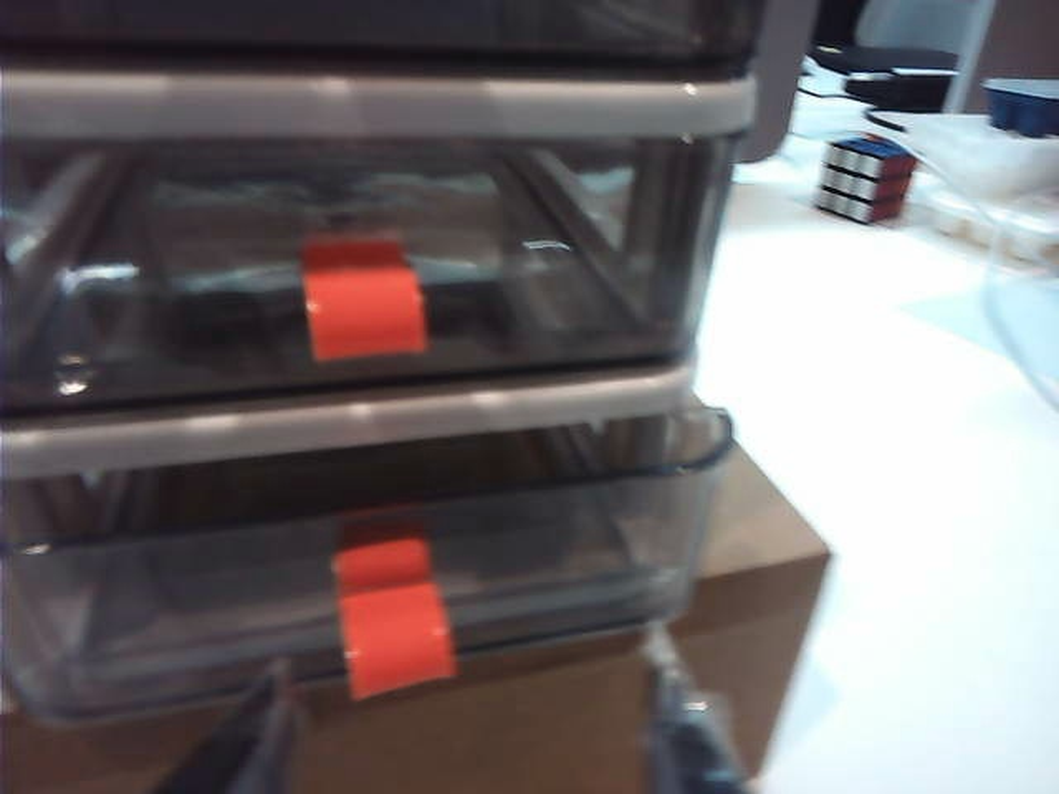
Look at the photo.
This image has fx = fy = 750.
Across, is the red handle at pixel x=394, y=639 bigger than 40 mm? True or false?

False

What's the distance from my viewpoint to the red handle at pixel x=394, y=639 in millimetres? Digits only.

130

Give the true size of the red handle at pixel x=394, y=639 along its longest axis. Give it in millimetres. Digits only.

27

